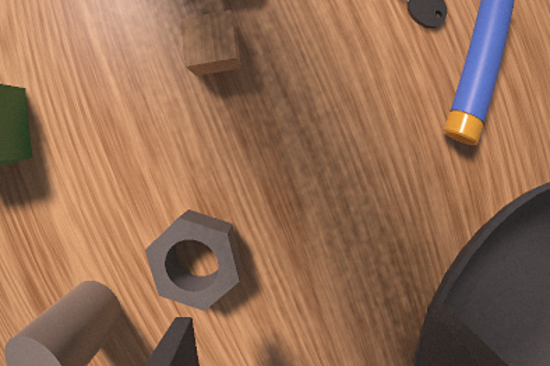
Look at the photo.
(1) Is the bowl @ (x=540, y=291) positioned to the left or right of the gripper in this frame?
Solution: Right.
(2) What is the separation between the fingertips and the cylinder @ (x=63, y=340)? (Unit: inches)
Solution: Approx. 4.0 inches.
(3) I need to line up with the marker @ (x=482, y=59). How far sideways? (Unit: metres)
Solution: Right: 0.085 metres.
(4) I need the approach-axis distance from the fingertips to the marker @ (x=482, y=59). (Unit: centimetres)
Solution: Approx. 4.5 centimetres.
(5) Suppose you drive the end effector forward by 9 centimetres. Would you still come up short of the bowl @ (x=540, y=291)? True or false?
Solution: False.
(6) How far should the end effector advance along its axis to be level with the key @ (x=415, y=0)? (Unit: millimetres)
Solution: Approx. 58 millimetres.
